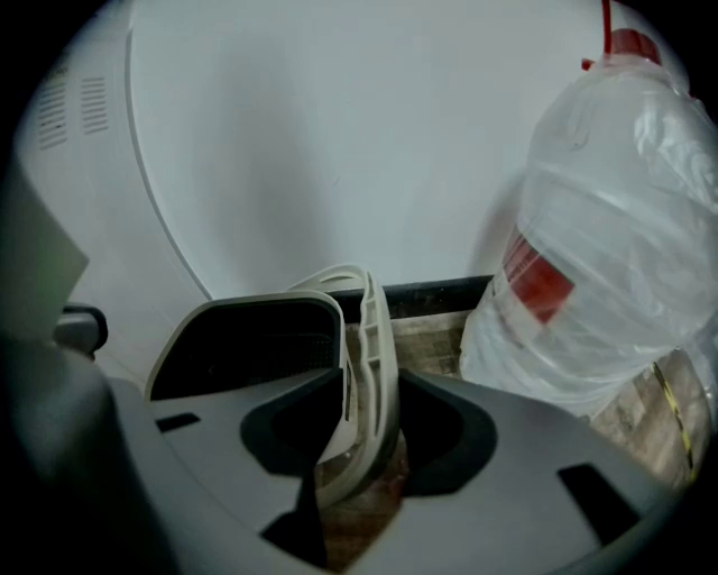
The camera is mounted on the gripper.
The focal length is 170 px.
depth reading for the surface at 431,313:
36.5 cm.
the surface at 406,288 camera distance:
33.8 cm.
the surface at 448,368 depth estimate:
31.1 cm.
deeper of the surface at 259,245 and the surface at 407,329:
The surface at 407,329.
